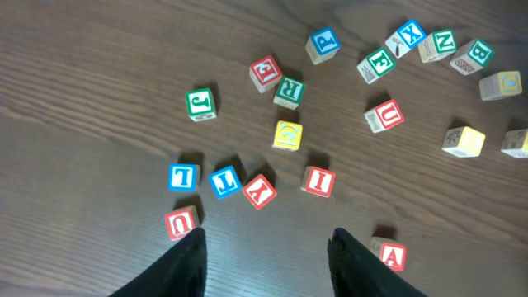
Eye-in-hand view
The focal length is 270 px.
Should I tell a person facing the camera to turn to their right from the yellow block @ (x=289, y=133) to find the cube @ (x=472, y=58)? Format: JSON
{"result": "no"}

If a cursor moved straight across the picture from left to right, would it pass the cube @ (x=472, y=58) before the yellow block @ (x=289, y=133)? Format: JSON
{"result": "no"}

